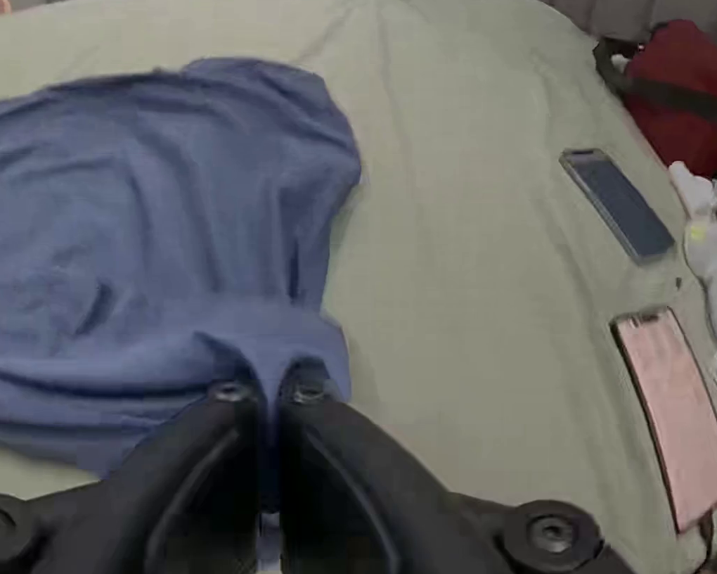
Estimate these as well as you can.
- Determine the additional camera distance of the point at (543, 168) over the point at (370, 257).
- by 3.3 inches
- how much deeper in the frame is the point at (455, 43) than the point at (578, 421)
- by 12.2 inches
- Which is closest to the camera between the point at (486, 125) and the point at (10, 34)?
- Closer: the point at (486, 125)
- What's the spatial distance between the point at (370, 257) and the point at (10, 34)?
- It's about 38.4 inches.
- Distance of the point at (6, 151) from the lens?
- It's 11.2 inches away.
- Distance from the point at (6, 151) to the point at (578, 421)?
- That's roughly 21.6 inches.
